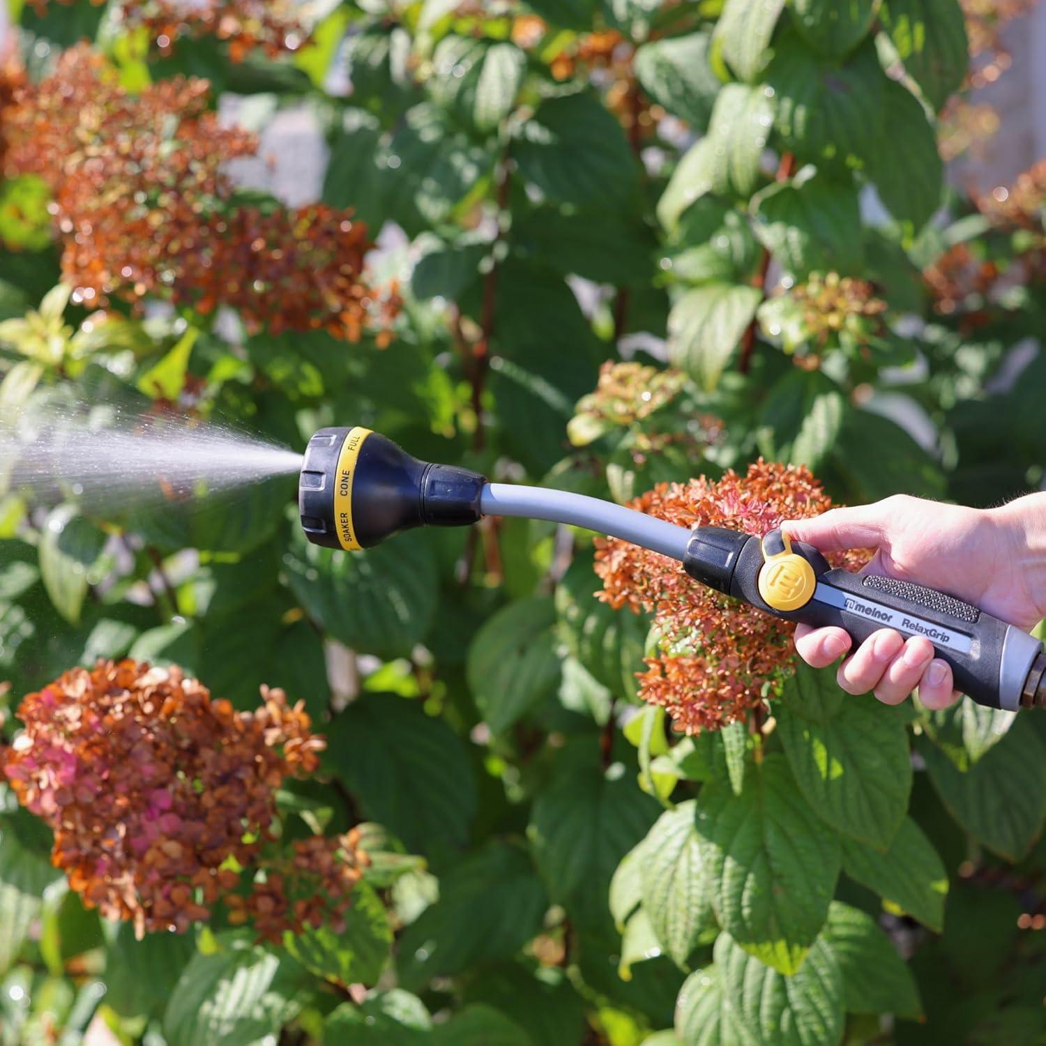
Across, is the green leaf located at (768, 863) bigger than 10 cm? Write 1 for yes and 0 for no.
0
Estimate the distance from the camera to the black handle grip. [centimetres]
~90.2 cm
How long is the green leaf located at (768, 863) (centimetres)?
~11.0 cm
